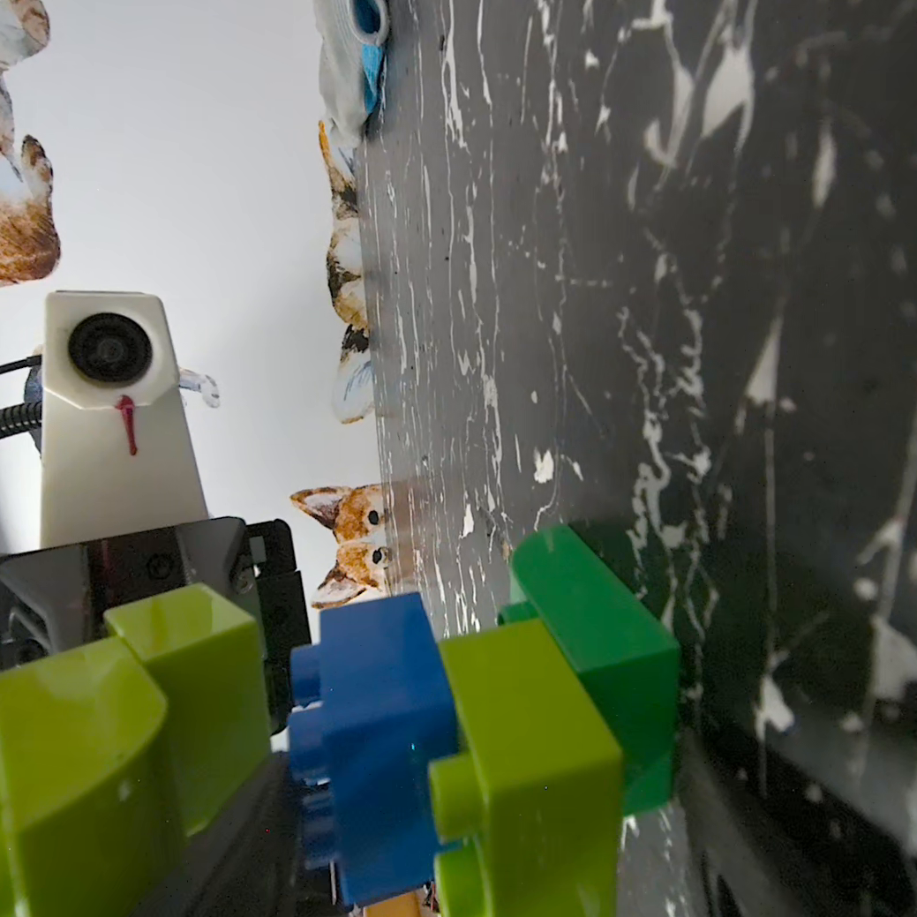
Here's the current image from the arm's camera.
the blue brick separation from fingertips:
2.5 centimeters
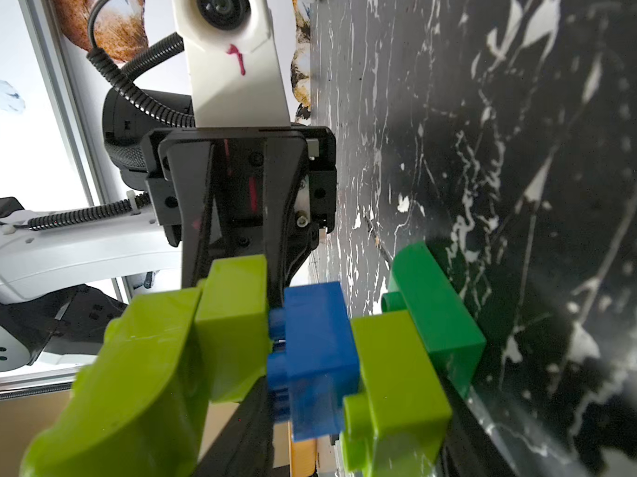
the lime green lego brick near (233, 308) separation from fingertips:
4.5 centimeters
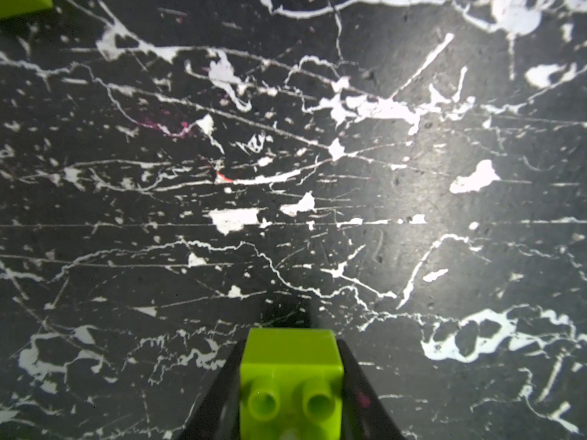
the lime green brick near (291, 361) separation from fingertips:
2.0 centimeters
